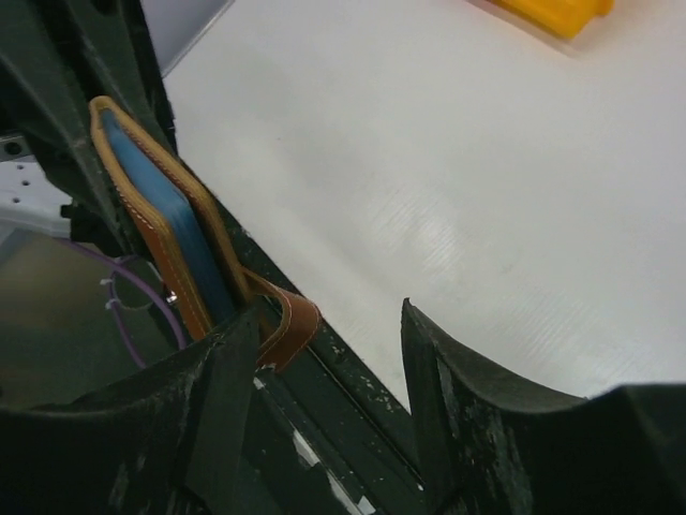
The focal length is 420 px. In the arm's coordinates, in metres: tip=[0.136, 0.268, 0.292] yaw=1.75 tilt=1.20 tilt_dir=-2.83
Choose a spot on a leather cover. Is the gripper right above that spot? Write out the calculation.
Leather cover: pixel (301, 317)
Where the gripper would land: (433, 363)
Error right in the image ≈ -0.010 m
Error up in the image ≈ 0.000 m
Image right, in the arm's axes = (cos(yaw), sin(yaw)) = (cos(1.75), sin(1.75)) = (-0.178, 0.984)
Image up, in the arm's axes = (-sin(yaw), cos(yaw)) = (-0.984, -0.178)
Move = error right × image right + error up × image up = -0.010 × (-0.178, 0.984) + 0.000 × (-0.984, -0.178) = (0.002, -0.010) m
Target = tip + move = (0.136, 0.268) + (0.002, -0.010) = (0.138, 0.258) m
Length of the move = √(0.002² + (-0.010)²) = 0.010 m
Lined up (within 0.02 m)? 0.010 < 0.02, so yes
